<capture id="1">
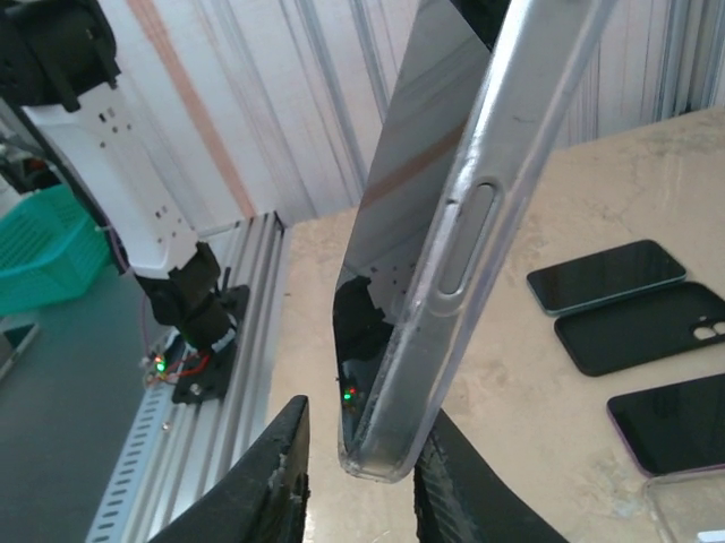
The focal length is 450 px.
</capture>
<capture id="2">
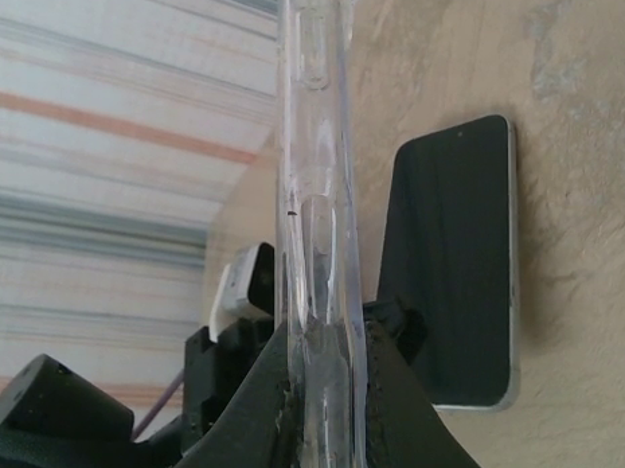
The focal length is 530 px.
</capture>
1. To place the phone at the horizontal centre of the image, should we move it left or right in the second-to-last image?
left
